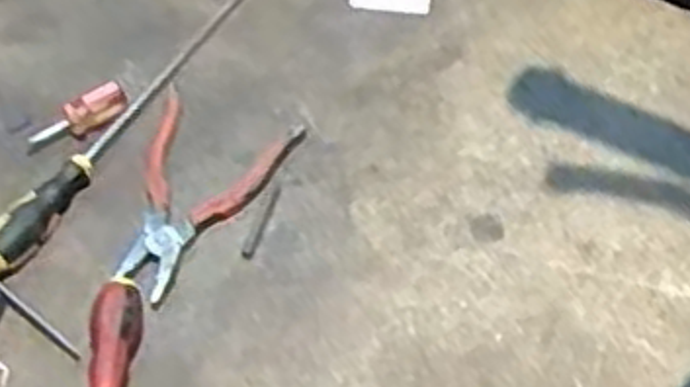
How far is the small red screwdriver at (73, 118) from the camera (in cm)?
91.5
